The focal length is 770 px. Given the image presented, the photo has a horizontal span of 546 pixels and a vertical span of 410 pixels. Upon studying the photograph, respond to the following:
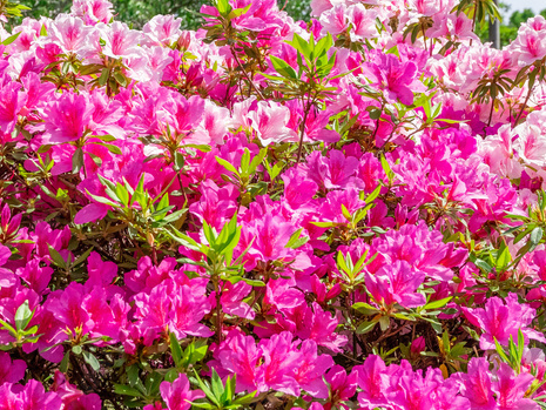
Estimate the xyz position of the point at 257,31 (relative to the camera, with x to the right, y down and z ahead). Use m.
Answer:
(-0.04, -0.45, 2.02)

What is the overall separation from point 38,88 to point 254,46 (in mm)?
621

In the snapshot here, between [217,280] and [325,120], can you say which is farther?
[325,120]

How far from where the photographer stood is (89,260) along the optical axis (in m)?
1.62

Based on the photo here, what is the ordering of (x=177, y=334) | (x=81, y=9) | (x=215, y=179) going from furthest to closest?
(x=81, y=9) → (x=215, y=179) → (x=177, y=334)

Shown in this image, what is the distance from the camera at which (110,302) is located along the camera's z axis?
1581 millimetres

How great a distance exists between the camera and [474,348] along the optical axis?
180 centimetres

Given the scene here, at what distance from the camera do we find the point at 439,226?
187 centimetres

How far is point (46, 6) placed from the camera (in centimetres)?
1038

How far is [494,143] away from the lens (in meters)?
2.06

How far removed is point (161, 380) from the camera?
149 cm

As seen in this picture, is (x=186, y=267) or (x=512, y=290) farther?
(x=512, y=290)

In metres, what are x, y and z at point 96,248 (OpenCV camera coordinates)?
(-0.41, 0.10, 1.75)

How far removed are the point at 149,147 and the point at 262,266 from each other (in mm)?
349

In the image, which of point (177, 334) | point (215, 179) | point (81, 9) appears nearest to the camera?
point (177, 334)

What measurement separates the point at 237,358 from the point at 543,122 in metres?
1.16

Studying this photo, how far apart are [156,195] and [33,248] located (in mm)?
294

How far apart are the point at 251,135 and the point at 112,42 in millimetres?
418

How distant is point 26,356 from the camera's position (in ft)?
5.56

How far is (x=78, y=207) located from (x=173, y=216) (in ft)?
0.94

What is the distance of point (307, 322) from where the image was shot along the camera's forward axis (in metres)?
1.63

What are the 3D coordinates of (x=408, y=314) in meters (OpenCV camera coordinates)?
(0.27, 0.22, 1.61)

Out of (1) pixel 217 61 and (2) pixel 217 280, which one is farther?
(1) pixel 217 61
